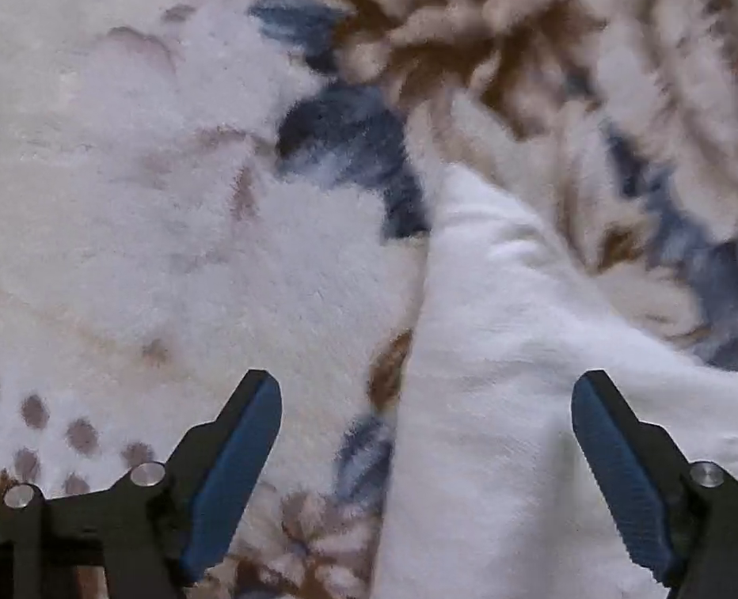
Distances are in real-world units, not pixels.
Operator: How far does the spot at (367, 71) sit from the spot at (89, 369)?
Robot: 14.3 centimetres
Operator: distance camera the spot at (89, 369)
Robot: 14.2 centimetres
Operator: the depth at the spot at (79, 343)?
Robot: 14.2 centimetres
Operator: Out of the spot at (367, 71) and the spot at (656, 96), which one is the farther away?
Robot: the spot at (656, 96)
